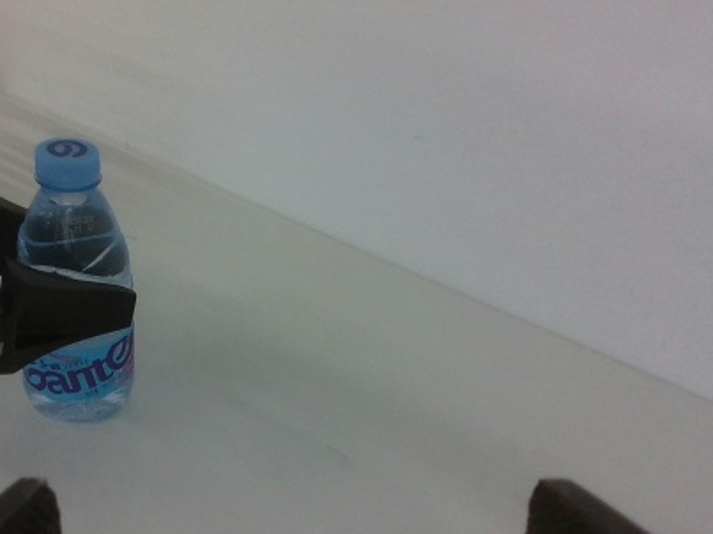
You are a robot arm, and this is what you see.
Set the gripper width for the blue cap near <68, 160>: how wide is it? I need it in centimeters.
3.0 cm
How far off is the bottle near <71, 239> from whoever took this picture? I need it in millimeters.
399 mm
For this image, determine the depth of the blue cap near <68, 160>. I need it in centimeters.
38.0 cm
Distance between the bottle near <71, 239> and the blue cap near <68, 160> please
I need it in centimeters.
4.1 cm
